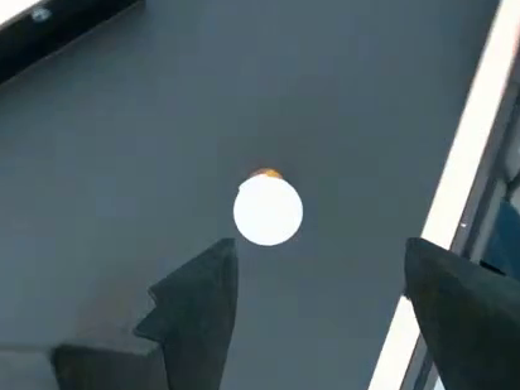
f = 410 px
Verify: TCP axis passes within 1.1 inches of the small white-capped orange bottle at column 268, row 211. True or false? True.
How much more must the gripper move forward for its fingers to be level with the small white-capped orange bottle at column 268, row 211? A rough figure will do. 5 centimeters.
